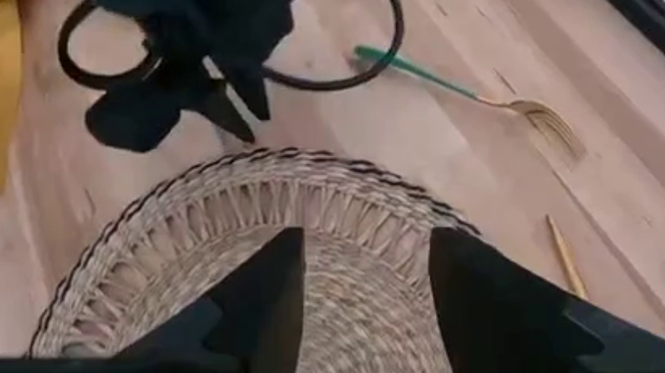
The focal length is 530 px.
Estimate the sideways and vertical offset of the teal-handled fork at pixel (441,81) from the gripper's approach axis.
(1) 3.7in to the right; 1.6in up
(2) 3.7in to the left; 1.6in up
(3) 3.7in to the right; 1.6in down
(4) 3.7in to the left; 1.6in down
3
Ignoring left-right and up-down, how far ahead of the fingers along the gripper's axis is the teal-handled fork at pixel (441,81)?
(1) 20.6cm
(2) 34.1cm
2
